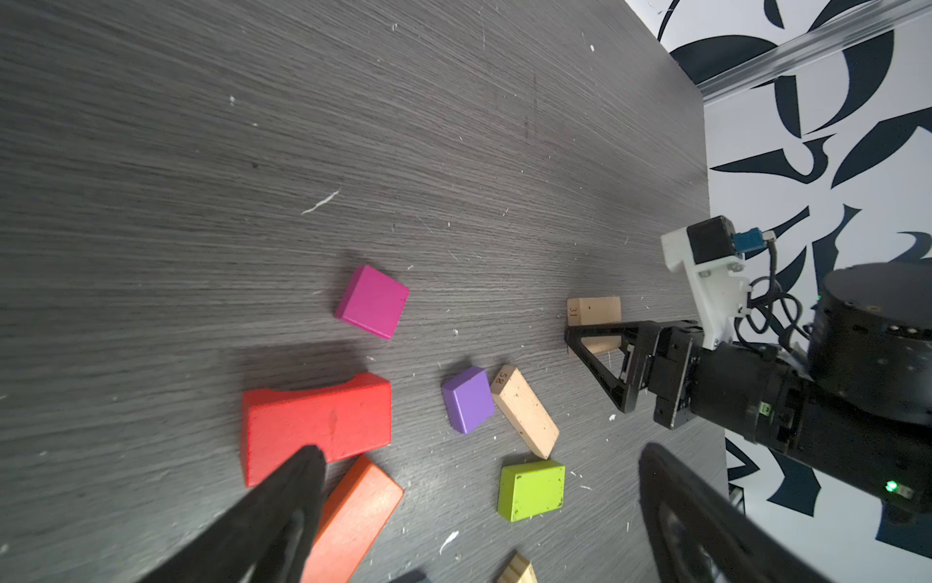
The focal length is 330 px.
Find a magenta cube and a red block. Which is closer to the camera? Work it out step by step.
Magenta cube: at (370, 308), depth ≈ 17.6 cm
Red block: at (338, 418), depth ≈ 14.9 cm
Comparison: 14.9 < 17.6
Answer: red block
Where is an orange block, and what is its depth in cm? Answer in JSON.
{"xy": [360, 505], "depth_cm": 16.5}
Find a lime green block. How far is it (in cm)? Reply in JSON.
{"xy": [532, 482], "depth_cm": 24.6}
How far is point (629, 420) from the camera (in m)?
0.374
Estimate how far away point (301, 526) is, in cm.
8.6
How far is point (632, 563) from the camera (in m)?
0.356
